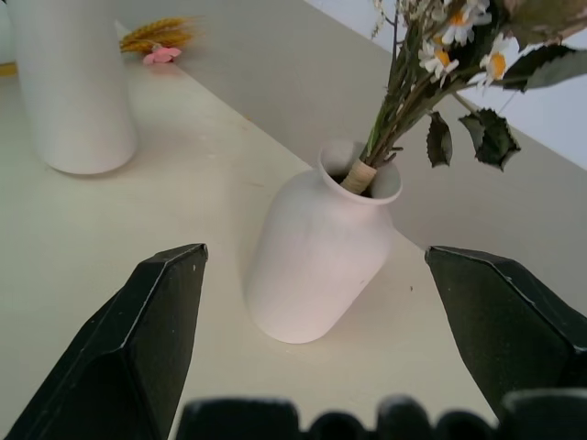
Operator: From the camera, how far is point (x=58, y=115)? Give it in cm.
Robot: 26.4
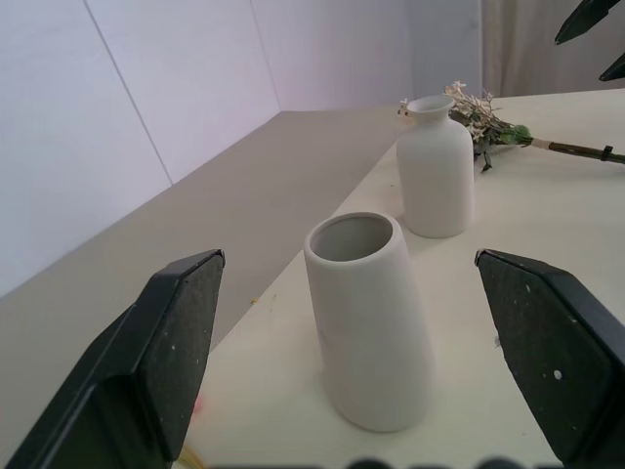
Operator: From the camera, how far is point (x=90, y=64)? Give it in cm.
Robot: 62.1
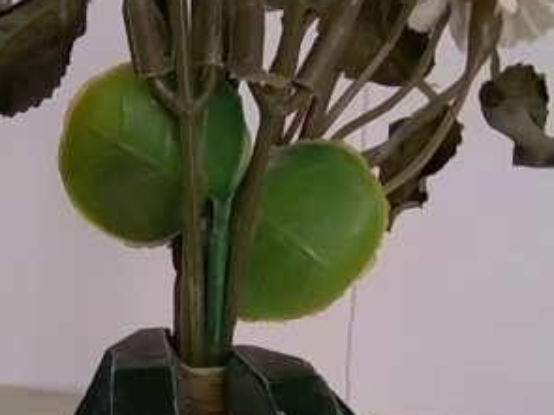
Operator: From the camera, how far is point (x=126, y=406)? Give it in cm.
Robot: 7.3
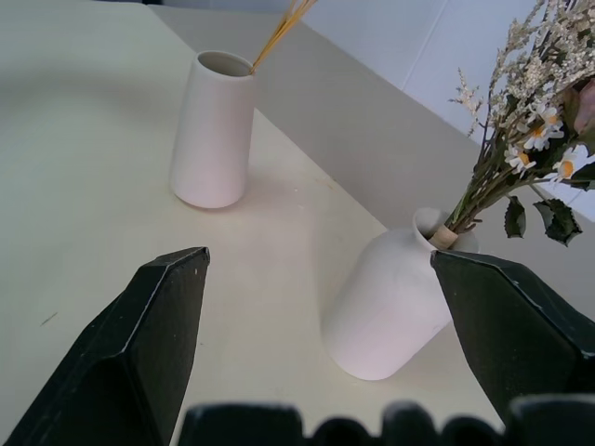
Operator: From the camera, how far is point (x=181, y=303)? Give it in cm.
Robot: 8.1
